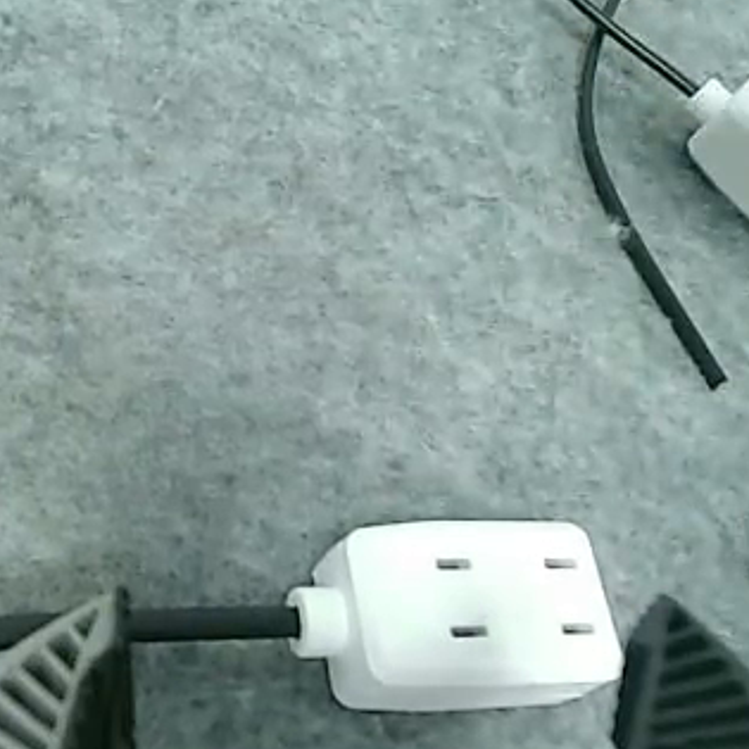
Question: Compared to 70 millimeters, is the white outlet socket block at (464,619) wider?
Answer: No

